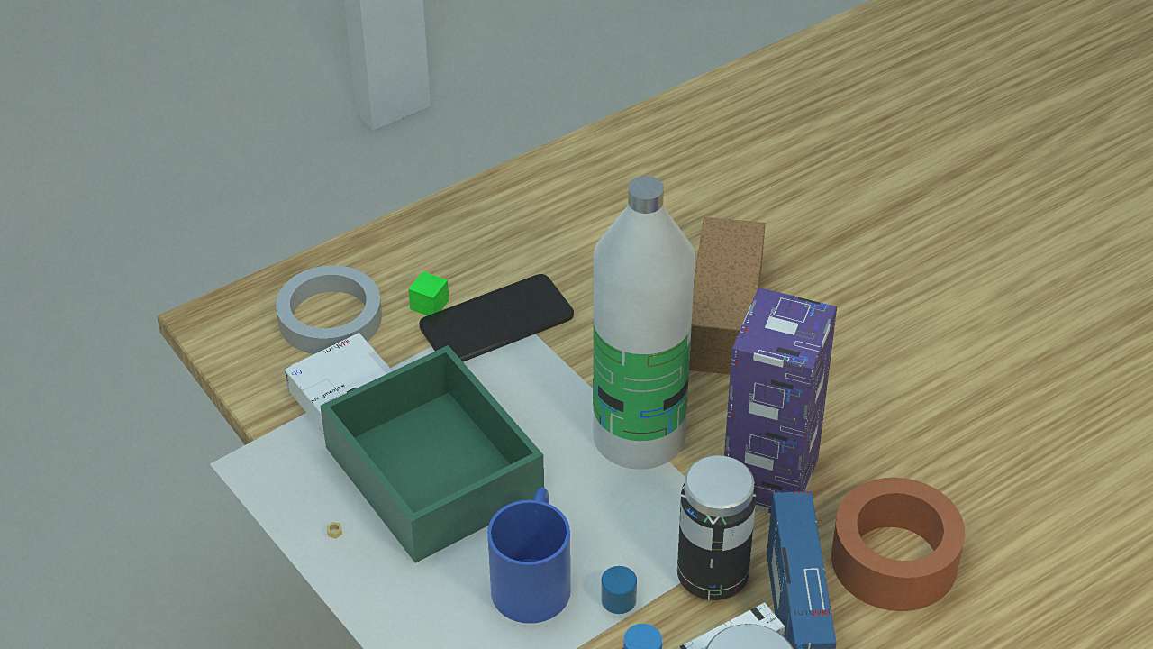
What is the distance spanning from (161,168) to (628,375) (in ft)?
5.190

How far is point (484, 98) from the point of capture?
3.289 meters

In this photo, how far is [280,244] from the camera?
3.045 metres

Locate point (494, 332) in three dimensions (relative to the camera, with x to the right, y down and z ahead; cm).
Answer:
(-8.1, 0.8, 198.7)

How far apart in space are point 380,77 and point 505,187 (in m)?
1.067

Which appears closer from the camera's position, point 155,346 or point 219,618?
point 219,618

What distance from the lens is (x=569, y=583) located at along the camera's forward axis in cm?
175.4

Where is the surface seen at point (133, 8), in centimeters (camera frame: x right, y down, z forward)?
(-76.5, -54.6, 346.6)

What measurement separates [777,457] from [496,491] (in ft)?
0.830

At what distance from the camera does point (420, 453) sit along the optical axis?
6.174ft

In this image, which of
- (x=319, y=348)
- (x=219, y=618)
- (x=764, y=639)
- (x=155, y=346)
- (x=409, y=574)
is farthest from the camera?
(x=155, y=346)

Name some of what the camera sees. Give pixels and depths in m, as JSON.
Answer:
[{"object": "cylinder", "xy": [619, 589], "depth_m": 1.735}, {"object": "bin", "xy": [431, 452], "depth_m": 1.883}]

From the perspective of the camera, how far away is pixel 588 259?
2074 mm

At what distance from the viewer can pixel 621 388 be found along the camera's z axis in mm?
1798

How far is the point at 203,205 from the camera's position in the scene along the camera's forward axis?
10.194 feet

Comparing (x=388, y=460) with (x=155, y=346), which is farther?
(x=155, y=346)

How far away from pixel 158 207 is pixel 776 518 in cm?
164.2

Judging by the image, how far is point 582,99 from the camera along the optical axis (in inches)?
129.39
